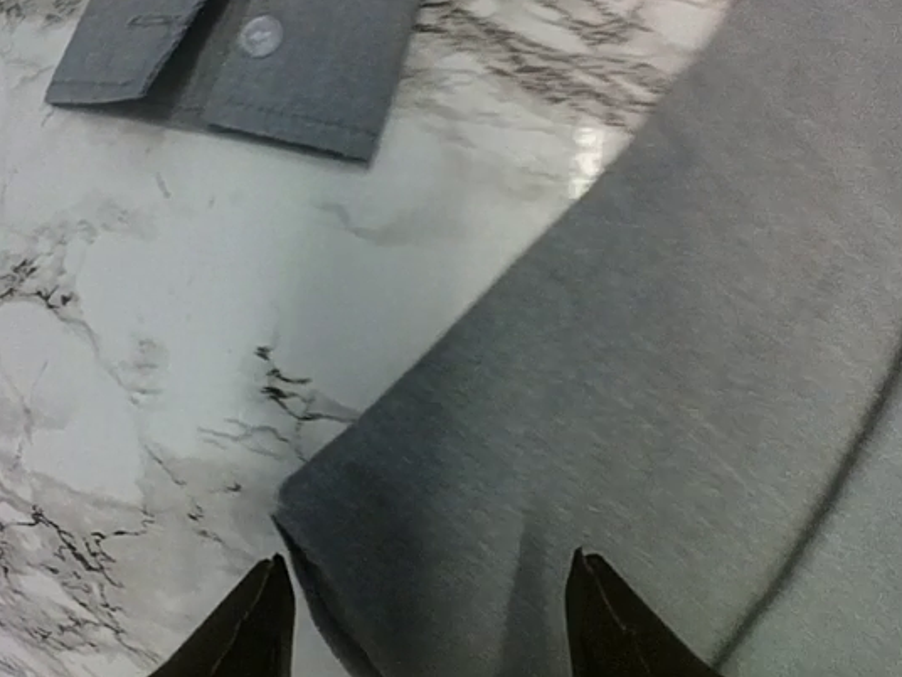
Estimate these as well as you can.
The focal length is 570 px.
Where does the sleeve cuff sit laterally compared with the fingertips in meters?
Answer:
0.050 metres to the left, more or less.
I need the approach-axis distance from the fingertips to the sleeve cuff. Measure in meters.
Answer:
0.102 metres in the pointing direction.
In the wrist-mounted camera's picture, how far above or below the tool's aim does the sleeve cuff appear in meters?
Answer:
0.095 metres up in the wrist view.
